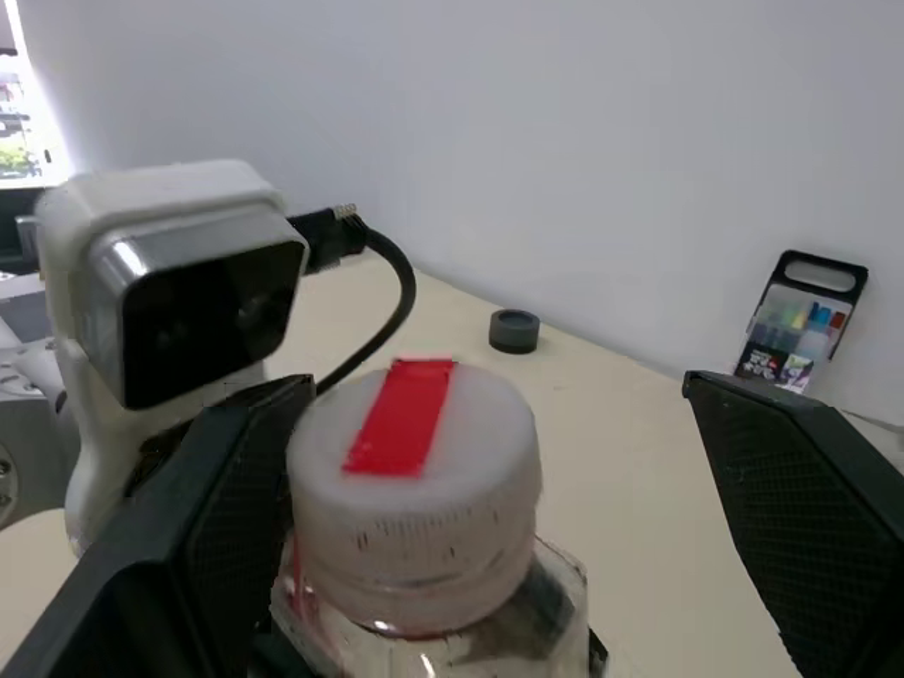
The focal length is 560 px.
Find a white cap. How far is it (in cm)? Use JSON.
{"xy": [415, 557], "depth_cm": 7.3}
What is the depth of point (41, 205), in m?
0.107
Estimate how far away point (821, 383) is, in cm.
56.2
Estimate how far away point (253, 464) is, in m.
0.073
